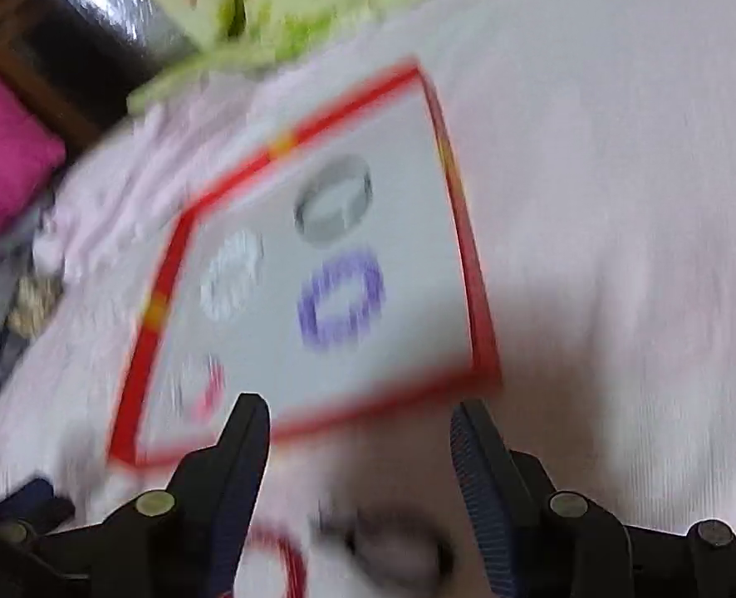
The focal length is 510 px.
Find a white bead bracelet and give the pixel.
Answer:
(232, 275)

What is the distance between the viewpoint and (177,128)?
2.009 ft

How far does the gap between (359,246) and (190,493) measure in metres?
0.24

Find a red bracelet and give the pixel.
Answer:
[262,589]

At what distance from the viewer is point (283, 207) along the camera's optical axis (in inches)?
15.60

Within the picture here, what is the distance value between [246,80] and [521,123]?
19.83 inches

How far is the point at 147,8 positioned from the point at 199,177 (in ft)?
1.95

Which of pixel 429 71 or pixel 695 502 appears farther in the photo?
pixel 429 71

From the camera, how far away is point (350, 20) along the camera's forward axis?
1.932ft

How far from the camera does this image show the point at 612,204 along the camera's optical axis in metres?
0.23

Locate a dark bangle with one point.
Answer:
(335, 196)

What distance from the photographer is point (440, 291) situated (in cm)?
26.1

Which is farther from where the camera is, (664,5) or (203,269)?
(203,269)

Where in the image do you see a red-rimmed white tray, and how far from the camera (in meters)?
(468,260), 0.252 meters

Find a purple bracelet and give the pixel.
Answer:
(341, 297)

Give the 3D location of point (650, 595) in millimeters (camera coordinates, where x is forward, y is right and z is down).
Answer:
(61, 44, 47)

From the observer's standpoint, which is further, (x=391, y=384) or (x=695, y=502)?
(x=391, y=384)

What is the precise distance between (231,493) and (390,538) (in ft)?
0.44

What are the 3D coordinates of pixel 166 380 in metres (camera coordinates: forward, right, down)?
(0.366, -0.153, 0.064)

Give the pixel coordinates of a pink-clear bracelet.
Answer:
(199, 384)

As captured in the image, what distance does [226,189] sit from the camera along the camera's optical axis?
0.45 m

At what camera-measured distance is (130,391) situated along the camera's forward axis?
1.145 feet

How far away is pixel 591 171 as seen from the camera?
0.25m
